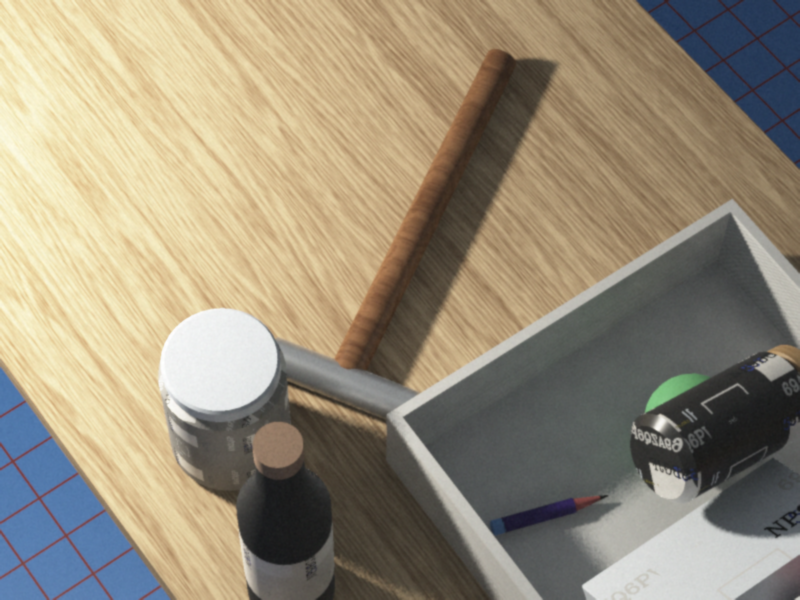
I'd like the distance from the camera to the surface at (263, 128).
5.5 ft

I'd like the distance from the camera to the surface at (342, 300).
5.3 ft

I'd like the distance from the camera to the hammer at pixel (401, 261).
5.2 ft

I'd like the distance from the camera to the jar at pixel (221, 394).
4.7 ft

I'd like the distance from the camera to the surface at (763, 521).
4.7 ft

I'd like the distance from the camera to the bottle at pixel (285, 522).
4.4 ft

